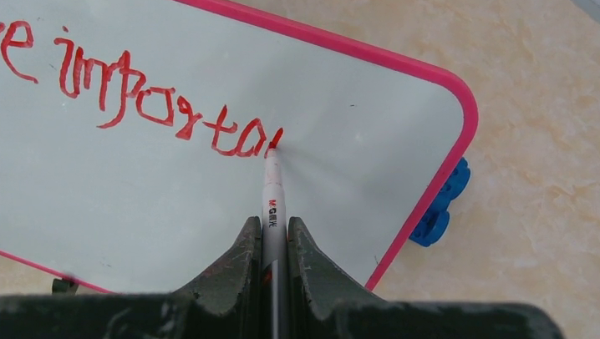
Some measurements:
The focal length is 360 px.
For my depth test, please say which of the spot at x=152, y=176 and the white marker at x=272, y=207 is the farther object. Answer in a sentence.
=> Between the spot at x=152, y=176 and the white marker at x=272, y=207, the more distant from the lens is the spot at x=152, y=176.
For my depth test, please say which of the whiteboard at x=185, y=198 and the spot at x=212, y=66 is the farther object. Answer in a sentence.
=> Between the whiteboard at x=185, y=198 and the spot at x=212, y=66, the more distant from the lens is the whiteboard at x=185, y=198.
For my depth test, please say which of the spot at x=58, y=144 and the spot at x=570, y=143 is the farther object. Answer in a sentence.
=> Between the spot at x=58, y=144 and the spot at x=570, y=143, the more distant from the lens is the spot at x=570, y=143.
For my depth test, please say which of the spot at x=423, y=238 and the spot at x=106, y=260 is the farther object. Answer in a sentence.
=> Between the spot at x=423, y=238 and the spot at x=106, y=260, the more distant from the lens is the spot at x=423, y=238.
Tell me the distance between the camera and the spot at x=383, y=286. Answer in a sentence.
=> The camera is separated from the spot at x=383, y=286 by 360 mm.
